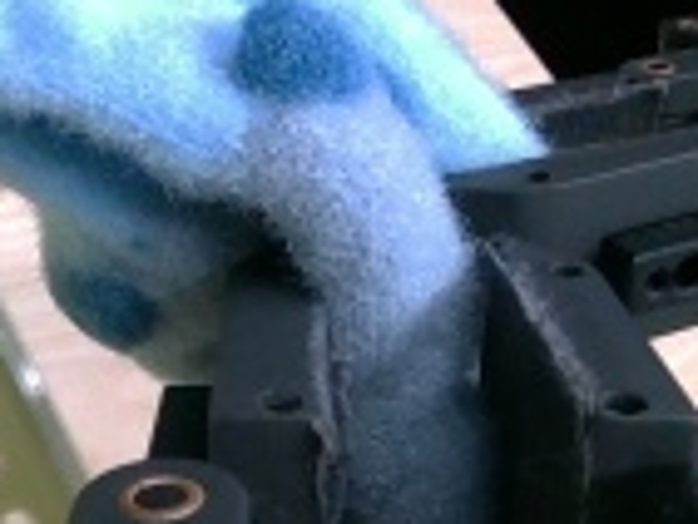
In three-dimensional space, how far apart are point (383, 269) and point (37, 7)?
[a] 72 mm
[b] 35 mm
[b] 35 mm
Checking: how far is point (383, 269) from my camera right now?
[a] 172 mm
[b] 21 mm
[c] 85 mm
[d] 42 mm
[c] 85 mm
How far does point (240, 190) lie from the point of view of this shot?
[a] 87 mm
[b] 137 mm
[a] 87 mm
